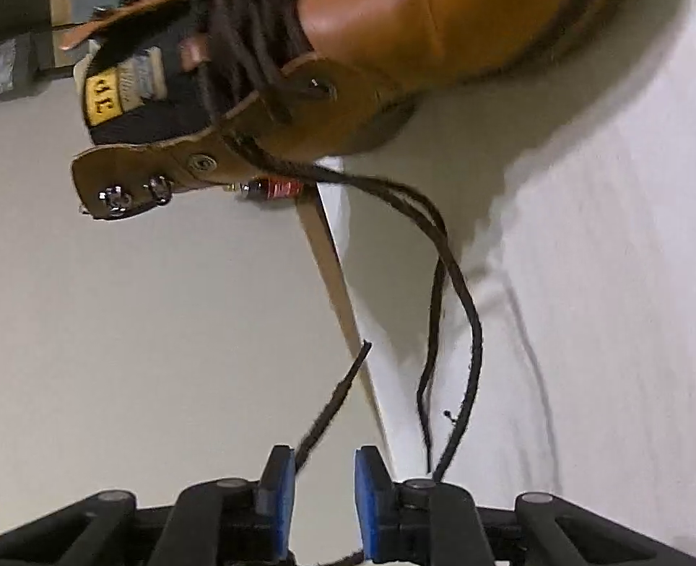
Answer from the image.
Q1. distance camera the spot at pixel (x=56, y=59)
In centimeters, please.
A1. 205.6 centimeters

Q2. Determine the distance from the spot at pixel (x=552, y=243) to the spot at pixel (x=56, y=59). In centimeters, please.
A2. 252.8 centimeters

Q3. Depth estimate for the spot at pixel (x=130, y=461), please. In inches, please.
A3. 58.8 inches

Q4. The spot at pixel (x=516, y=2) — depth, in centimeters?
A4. 16.9 centimeters

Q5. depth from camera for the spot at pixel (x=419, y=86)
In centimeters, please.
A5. 21.8 centimeters

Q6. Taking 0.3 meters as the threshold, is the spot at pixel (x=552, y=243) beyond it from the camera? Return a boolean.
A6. false

